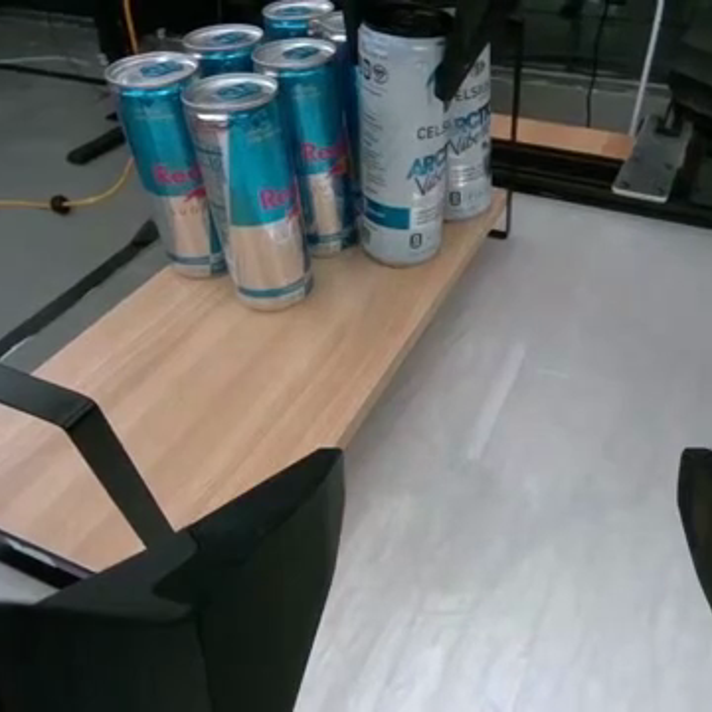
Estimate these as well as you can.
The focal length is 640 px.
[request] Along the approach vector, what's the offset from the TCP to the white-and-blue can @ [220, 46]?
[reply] 34.9 cm
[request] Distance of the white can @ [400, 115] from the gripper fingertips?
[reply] 31.3 cm
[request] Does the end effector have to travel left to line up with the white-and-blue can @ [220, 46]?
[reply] yes
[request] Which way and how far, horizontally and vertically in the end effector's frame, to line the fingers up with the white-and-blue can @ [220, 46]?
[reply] left: 15.6 cm; up: 10.6 cm
